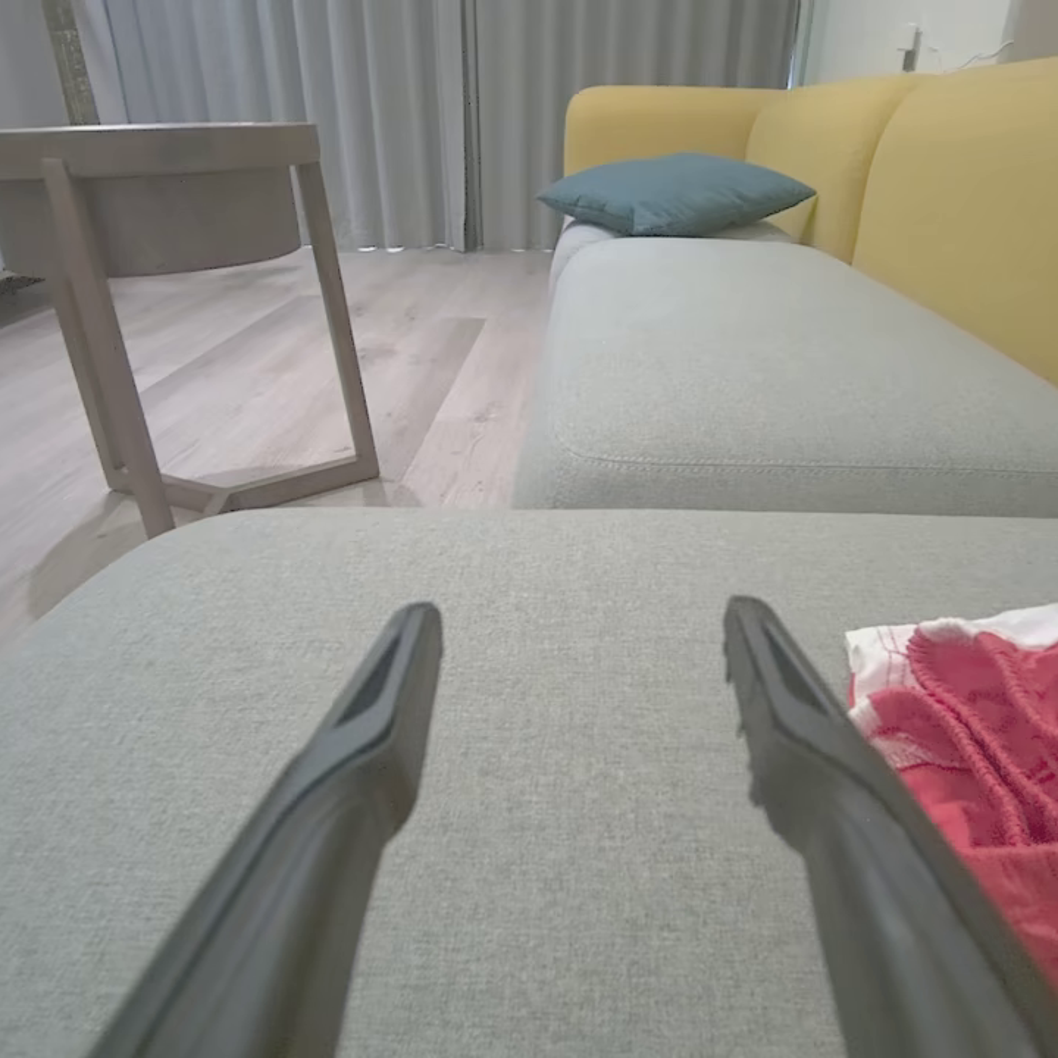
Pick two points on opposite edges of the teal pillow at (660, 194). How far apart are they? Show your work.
Actual span ~ 64.4 cm
Opposite edges: (540, 194), (813, 194)
Apparent span = 813 - 540 = 273 px
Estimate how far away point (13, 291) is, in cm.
253.6
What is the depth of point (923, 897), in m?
0.061
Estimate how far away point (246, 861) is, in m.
0.063
